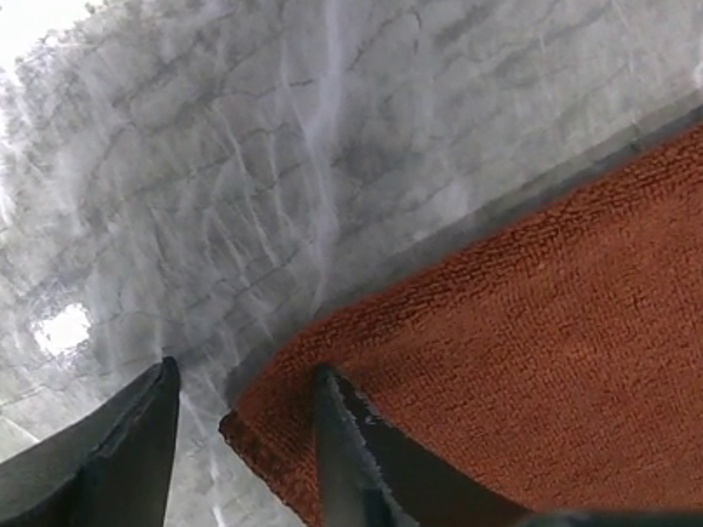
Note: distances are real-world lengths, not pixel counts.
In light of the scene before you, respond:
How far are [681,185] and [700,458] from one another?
76mm

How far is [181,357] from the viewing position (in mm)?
146

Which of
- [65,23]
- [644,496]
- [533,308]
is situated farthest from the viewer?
[644,496]

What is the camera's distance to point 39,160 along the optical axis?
0.122 metres

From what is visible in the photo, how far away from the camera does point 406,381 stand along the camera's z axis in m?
0.155

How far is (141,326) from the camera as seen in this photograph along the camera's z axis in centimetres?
14.1

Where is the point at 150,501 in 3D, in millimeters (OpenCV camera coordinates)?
(-35, 41, 112)

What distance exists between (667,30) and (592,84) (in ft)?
0.052

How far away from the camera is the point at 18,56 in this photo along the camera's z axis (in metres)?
0.114

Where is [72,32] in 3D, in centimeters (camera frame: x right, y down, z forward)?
(-4.8, -4.0, 11.4)

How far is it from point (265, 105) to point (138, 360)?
2.42 inches

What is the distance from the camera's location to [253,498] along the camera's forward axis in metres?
0.167

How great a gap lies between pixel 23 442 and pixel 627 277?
0.457ft

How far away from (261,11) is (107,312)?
6.7 cm

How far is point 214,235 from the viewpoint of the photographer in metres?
0.135

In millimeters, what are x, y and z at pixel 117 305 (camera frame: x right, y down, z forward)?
(-49, 9, 137)

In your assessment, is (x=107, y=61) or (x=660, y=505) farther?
(x=660, y=505)

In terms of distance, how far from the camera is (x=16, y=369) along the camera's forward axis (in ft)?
0.456

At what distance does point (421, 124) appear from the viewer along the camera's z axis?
135 millimetres

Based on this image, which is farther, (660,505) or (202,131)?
(660,505)

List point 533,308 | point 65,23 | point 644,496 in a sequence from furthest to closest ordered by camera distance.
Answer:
point 644,496, point 533,308, point 65,23

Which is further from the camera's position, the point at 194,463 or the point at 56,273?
the point at 194,463

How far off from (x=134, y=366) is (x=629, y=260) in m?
0.109
